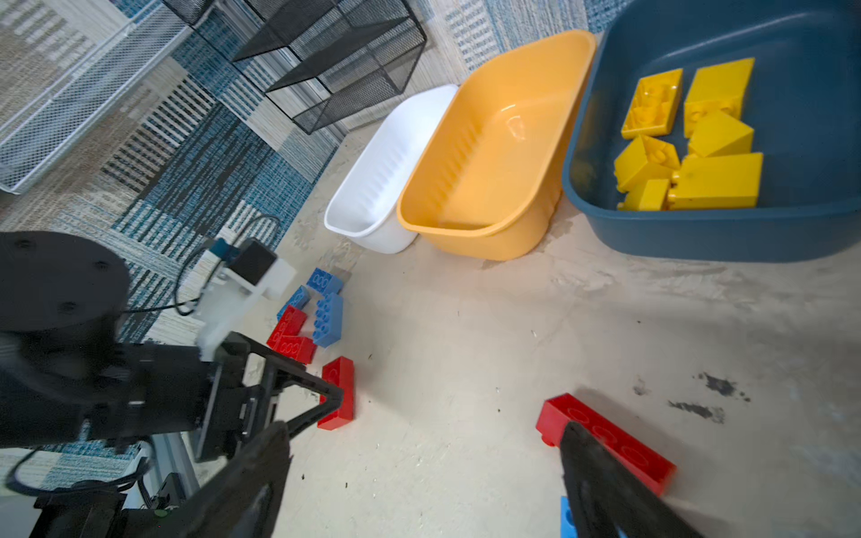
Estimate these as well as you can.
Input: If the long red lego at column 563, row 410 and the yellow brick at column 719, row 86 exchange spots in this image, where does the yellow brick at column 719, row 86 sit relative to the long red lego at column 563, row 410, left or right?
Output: Left.
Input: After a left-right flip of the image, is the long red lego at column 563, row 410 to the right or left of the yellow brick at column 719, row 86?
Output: Right.
